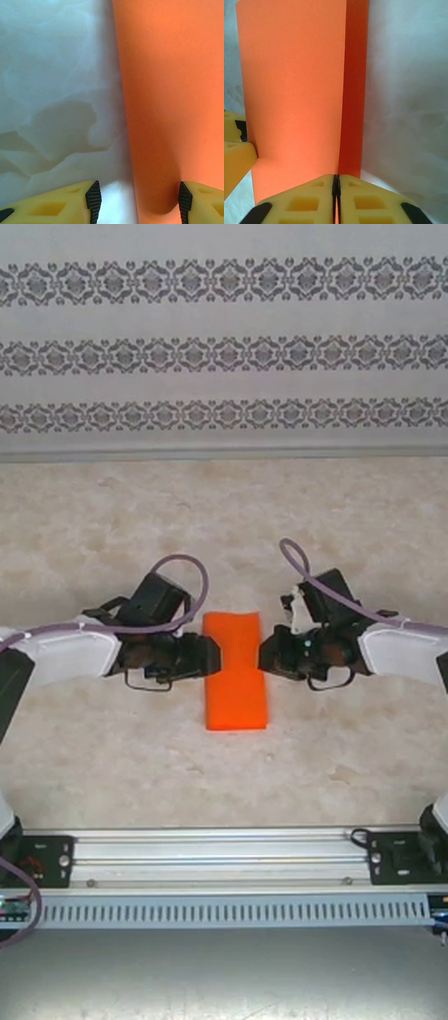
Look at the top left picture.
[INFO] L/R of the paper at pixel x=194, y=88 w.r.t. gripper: right
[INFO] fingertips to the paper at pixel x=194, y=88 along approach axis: 0.033 metres
